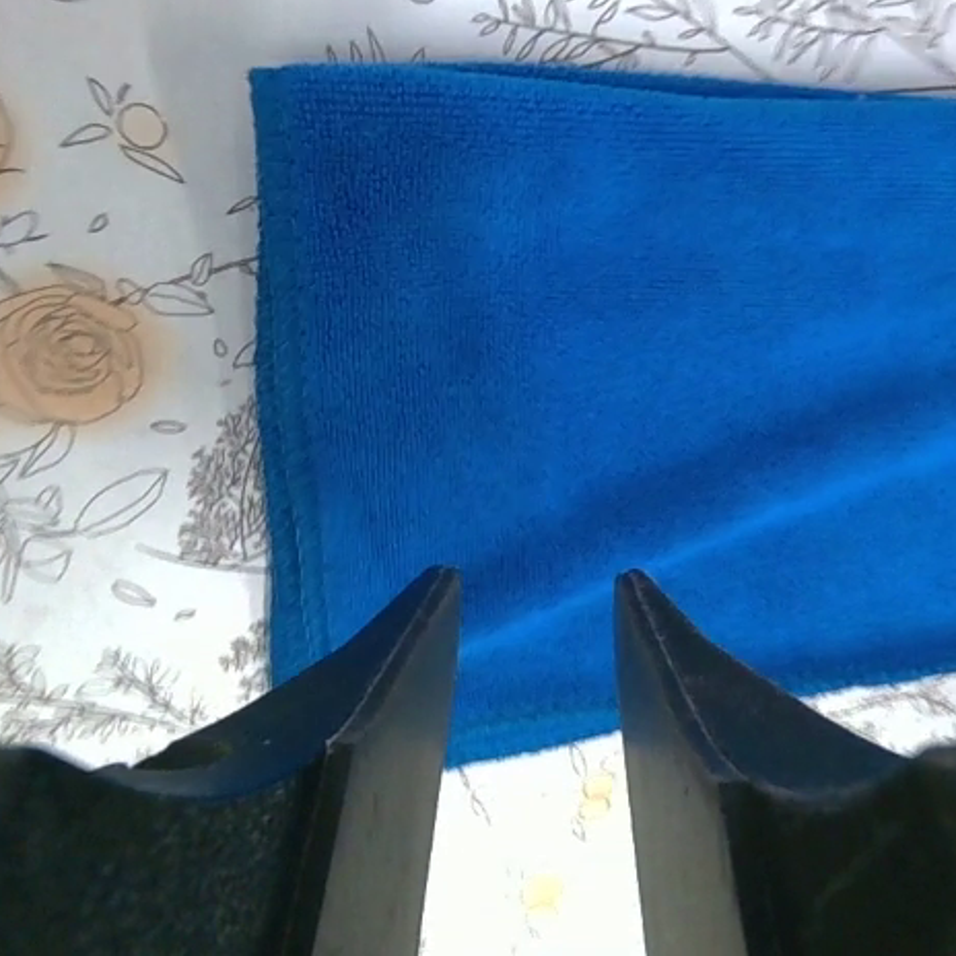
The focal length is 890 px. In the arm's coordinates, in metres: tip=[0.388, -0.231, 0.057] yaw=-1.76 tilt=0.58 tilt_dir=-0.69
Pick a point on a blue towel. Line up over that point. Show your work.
Blue towel: pixel (942, 369)
Going straight down, the gripper lands at: (478, 494)
Gap right in the picture ≈ 0.111 m
Gap up in the picture ≈ 0.019 m
Picture right, in the arm's axes = (cos(yaw), sin(yaw)) = (cos(-1.76), sin(-1.76)) = (-0.188, -0.982)
Picture up, in the arm's axes = (-sin(yaw), cos(yaw)) = (0.982, -0.188)
Move = gap right × picture right + gap up × picture up = 0.111 × (-0.188, -0.982) + 0.019 × (0.982, -0.188) = (-0.002, -0.113) m
New position = tip + move = (0.388, -0.231) + (-0.002, -0.113) = (0.386, -0.344) m
Distance to move = √((-0.002)² + (-0.113)²) = 0.113 m
Already lined up (within 0.02 m)? 0.113 ≥ 0.02, so no
